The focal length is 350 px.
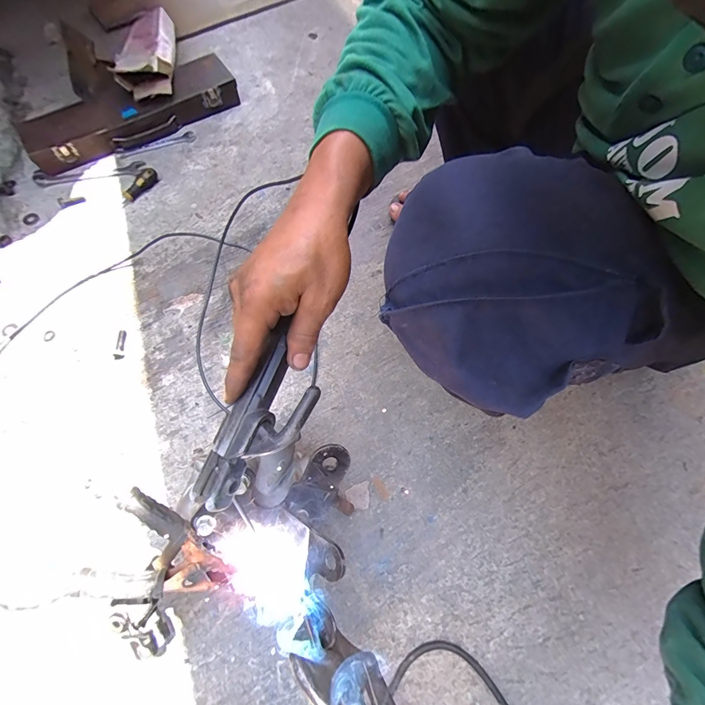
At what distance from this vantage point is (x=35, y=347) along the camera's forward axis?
0.581 metres

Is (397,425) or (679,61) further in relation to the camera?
(397,425)

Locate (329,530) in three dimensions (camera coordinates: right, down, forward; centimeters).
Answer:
(-3.0, 23.8, 46.8)

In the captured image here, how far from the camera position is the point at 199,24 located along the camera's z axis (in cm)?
98.8

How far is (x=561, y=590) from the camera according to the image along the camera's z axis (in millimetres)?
448

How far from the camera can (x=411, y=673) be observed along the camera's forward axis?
0.419 metres

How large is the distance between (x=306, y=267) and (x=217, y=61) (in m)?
0.935

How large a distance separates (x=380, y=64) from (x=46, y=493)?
2.163 ft

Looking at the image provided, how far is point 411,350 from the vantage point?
8.82 inches

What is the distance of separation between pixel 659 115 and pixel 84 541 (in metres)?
0.715

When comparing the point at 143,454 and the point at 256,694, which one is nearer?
the point at 256,694

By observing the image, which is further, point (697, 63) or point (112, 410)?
point (112, 410)

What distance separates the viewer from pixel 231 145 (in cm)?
76.0

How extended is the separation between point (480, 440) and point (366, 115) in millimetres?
433

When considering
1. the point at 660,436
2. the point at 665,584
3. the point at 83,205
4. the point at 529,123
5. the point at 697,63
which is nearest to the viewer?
the point at 697,63

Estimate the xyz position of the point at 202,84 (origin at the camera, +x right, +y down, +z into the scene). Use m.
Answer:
(-0.329, -0.588, 0.766)

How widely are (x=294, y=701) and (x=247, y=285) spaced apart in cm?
48.8

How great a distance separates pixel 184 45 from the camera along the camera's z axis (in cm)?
90.0

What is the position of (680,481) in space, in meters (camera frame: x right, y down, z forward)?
(0.466, 0.183, 0.498)

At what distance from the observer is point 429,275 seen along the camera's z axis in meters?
0.200

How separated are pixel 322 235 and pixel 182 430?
41.5 cm

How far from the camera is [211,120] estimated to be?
793mm

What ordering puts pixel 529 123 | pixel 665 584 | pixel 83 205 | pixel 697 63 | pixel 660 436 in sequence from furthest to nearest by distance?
pixel 83 205, pixel 660 436, pixel 665 584, pixel 529 123, pixel 697 63
